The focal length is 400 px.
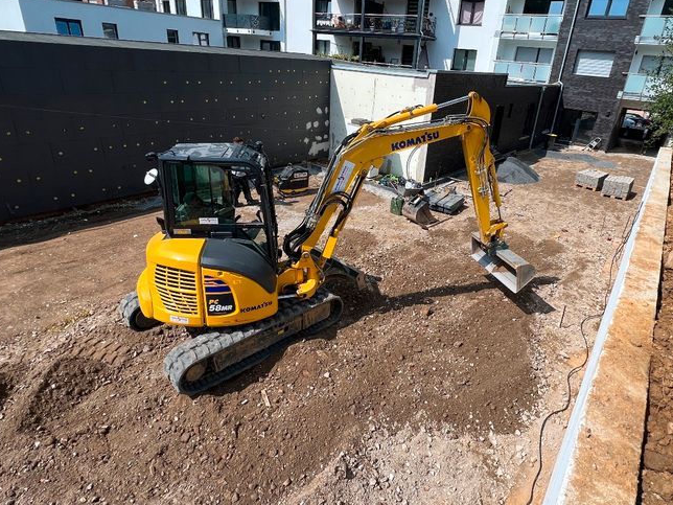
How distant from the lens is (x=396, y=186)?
12.0m

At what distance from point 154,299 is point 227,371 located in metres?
1.25

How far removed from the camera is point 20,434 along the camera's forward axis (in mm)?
4682

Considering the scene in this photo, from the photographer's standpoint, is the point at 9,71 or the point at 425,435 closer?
the point at 425,435

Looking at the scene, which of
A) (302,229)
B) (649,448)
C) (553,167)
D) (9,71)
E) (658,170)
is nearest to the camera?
(649,448)

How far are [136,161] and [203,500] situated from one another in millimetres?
9248

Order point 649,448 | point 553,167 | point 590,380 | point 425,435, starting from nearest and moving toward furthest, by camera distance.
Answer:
1. point 649,448
2. point 590,380
3. point 425,435
4. point 553,167

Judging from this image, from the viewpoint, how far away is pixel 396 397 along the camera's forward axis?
5.07 m

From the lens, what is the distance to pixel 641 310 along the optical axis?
4.38 metres

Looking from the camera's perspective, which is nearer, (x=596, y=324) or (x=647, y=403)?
(x=647, y=403)

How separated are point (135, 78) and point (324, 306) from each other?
8.29 m

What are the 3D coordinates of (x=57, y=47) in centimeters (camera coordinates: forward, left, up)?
(914, 597, 448)

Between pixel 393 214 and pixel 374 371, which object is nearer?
pixel 374 371

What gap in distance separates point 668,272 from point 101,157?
12.1 m

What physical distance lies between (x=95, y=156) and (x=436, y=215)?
8651mm

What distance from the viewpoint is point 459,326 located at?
20.5 ft

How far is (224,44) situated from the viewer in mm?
26870

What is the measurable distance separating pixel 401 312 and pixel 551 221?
6307 millimetres

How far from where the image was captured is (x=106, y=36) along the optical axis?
21382mm

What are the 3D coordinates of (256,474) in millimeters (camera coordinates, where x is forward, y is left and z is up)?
(4293, 767, -2224)

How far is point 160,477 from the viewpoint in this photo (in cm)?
431

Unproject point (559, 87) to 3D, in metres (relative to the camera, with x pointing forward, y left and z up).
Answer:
(19.20, -11.69, 8.61)

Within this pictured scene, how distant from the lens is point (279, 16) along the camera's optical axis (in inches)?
1080
